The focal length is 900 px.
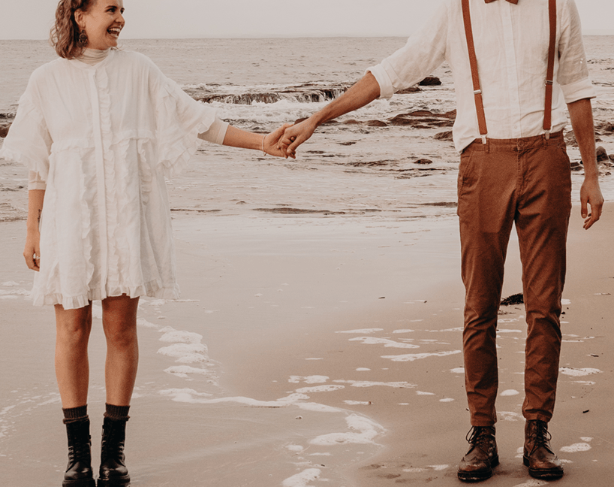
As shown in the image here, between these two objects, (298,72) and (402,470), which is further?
(298,72)

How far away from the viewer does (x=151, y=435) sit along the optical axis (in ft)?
12.1

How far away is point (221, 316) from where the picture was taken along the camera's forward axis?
213 inches

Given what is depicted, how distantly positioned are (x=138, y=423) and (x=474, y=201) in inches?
66.6

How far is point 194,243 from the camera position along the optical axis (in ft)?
25.1

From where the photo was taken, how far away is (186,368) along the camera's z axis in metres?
4.50

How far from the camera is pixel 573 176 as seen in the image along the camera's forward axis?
1143cm

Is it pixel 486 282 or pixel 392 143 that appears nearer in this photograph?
pixel 486 282

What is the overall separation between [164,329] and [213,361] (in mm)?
624

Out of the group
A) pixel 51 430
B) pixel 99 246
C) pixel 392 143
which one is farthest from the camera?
pixel 392 143

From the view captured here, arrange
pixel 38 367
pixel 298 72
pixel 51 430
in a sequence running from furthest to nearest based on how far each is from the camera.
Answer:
pixel 298 72 > pixel 38 367 > pixel 51 430

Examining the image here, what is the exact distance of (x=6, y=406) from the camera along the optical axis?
395 centimetres

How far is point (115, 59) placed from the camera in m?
3.18

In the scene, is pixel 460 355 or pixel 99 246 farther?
pixel 460 355

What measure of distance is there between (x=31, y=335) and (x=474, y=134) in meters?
2.89

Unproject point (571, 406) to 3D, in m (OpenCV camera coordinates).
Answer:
(1.09, 0.67, 3.76)

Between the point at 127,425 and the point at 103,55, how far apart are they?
1.57 m

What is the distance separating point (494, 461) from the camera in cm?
324

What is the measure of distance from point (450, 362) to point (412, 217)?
4.83 m

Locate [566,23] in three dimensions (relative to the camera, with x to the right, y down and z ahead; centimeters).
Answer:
(93, -79, 321)

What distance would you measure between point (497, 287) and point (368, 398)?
0.98m

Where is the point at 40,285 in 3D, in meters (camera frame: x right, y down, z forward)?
(-0.93, 0.15, 3.12)

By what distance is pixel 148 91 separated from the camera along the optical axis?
3.28 m
